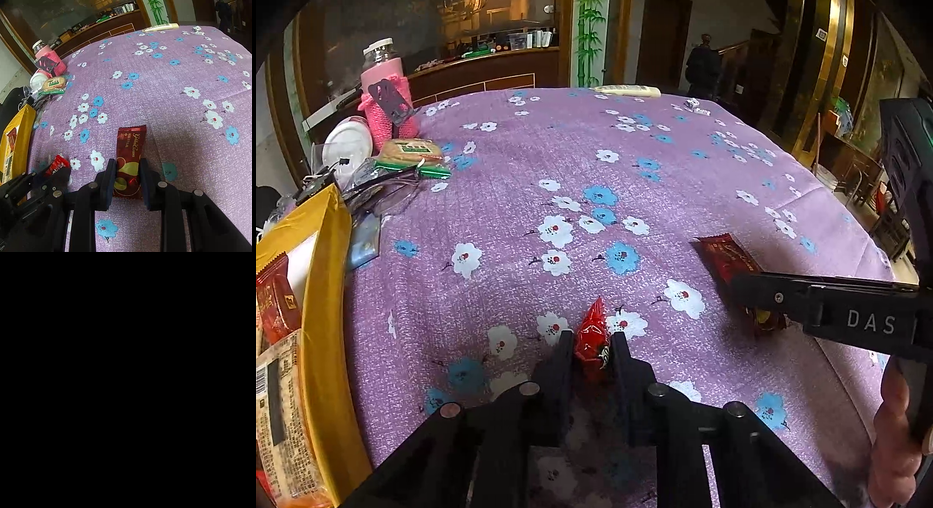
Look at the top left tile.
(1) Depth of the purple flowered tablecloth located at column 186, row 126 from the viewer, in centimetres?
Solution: 12.8cm.
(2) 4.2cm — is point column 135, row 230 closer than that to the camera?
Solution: No.
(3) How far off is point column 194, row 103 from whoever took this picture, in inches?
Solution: 5.5in.
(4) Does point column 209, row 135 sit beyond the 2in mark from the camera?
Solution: Yes.
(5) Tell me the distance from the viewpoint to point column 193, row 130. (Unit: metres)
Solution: 0.122m.
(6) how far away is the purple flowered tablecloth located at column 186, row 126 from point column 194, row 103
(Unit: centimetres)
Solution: 3.8cm.
